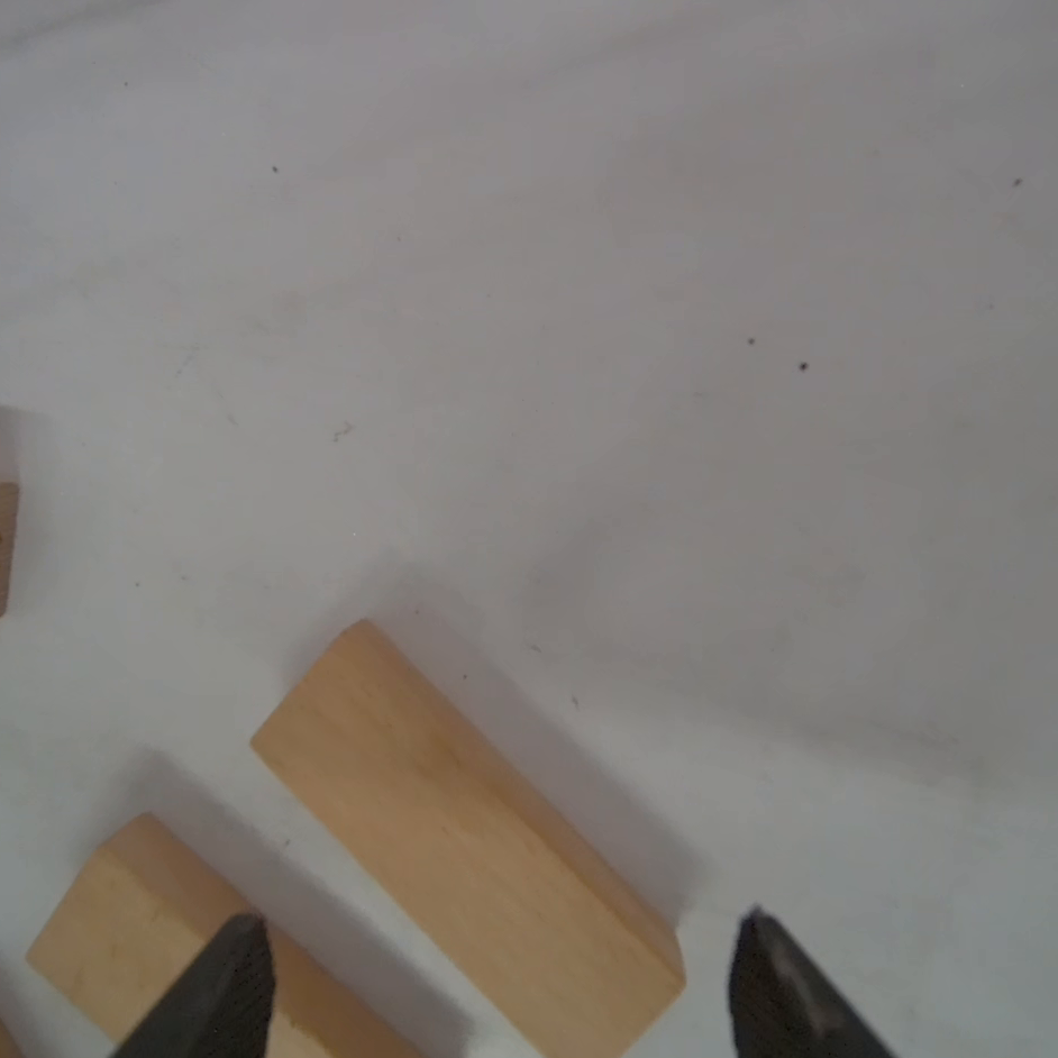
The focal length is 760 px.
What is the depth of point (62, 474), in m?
0.143
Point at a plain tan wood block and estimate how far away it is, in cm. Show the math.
Location: (489, 868)
Edge pixels: (302, 680), (644, 1029)
Size in the image = sqrt((644 - 302)**2 + (1029 - 680)**2) = 489 px
Physical size ~ 7.4 cm
Distance from the camera = focal length * physical size / size in the image = 760 * 7.4 / 489 = 11.5 cm
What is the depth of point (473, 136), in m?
0.133
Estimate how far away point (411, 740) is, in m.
0.121
